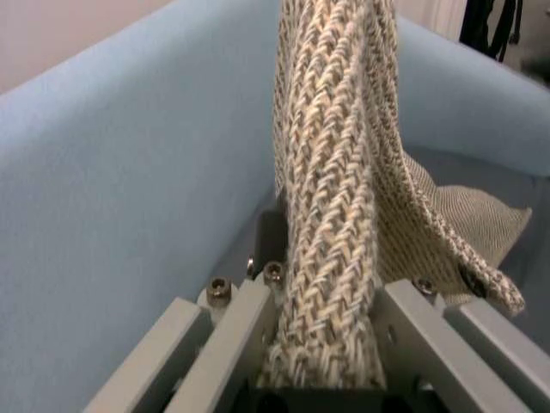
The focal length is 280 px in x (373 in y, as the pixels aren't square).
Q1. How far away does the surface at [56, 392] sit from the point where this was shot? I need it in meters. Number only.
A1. 0.432

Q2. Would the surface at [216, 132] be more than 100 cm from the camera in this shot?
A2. No

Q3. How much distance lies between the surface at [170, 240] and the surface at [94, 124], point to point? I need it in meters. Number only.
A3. 0.206

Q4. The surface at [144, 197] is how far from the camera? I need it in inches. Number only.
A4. 19.4

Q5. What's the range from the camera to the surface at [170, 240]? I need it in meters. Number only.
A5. 0.549

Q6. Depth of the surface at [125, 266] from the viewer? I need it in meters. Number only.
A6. 0.487

